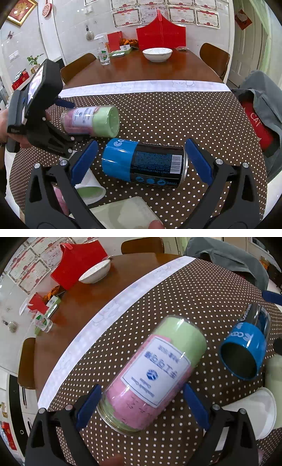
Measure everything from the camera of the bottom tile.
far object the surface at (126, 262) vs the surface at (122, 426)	The surface at (126, 262)
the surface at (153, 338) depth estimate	10.6 cm
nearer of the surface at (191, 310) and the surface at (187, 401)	The surface at (187, 401)
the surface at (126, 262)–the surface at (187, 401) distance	57.6 cm
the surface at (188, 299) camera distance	18.5 cm
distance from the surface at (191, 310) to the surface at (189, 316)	1.6 cm
